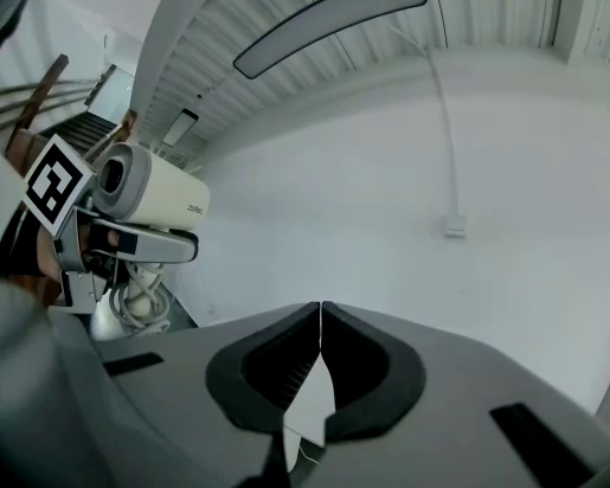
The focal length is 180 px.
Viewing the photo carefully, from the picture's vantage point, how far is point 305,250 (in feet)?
3.172

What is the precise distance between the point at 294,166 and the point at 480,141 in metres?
1.043

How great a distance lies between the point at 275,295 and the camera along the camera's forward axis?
1.053 m

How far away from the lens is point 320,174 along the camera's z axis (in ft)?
3.182

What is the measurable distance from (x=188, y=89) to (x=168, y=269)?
2493 mm

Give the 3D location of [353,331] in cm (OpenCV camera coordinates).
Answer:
(2.2, 4.1, 8.0)

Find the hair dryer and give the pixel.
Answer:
[155,192]

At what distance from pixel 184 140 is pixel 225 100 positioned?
150.0 cm

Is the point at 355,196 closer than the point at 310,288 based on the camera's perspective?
Yes

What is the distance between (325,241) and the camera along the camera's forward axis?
2.937 ft

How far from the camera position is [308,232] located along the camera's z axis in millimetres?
967

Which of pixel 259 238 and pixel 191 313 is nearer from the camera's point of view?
pixel 259 238

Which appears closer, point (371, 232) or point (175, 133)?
point (371, 232)

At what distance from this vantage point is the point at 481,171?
475 mm

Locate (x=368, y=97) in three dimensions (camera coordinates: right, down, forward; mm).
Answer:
(374, -879, 825)

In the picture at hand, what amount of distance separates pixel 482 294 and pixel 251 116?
7.938 feet

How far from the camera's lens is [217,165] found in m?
1.991

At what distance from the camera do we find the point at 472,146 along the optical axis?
0.495m
